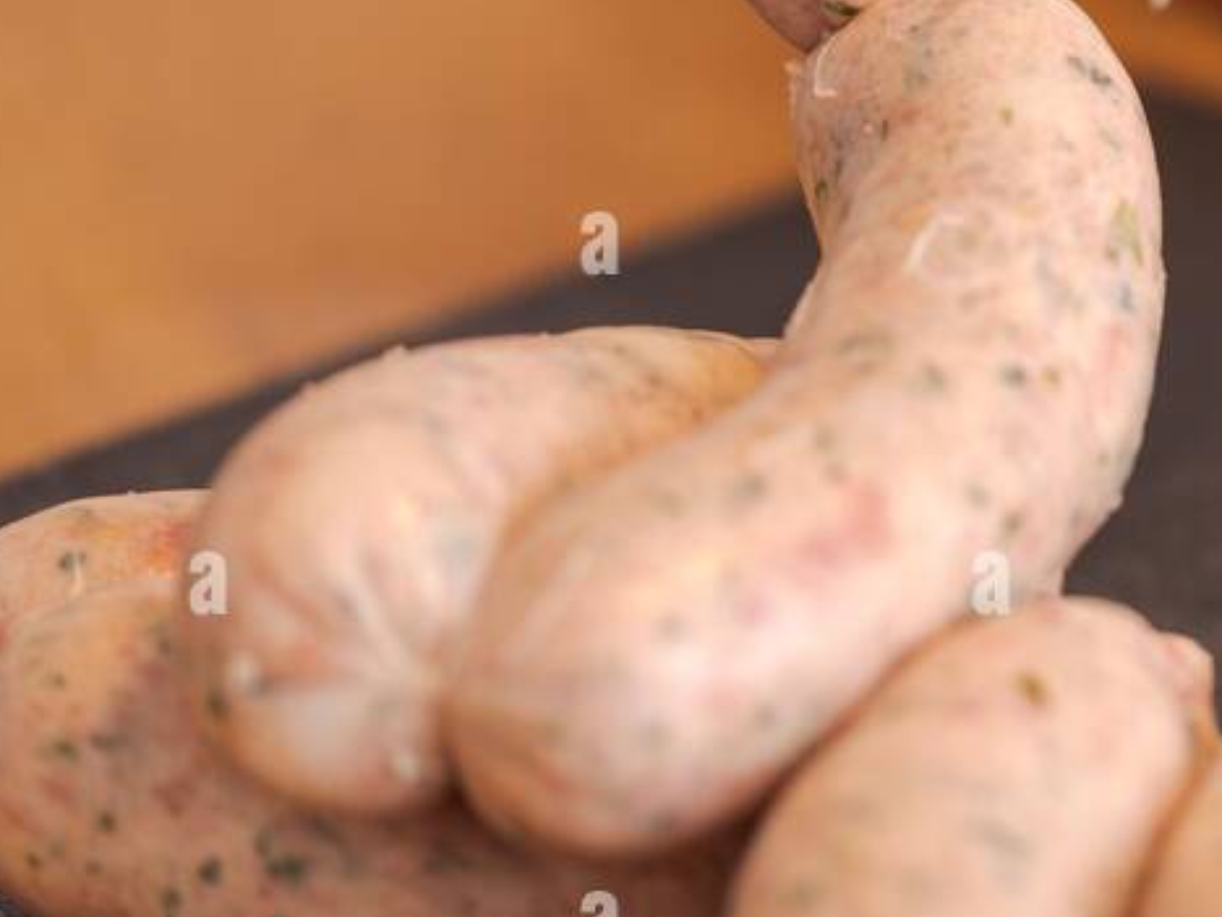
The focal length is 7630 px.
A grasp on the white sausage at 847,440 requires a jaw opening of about 0.029 meters.
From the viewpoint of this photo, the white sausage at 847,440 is 0.631 meters away.
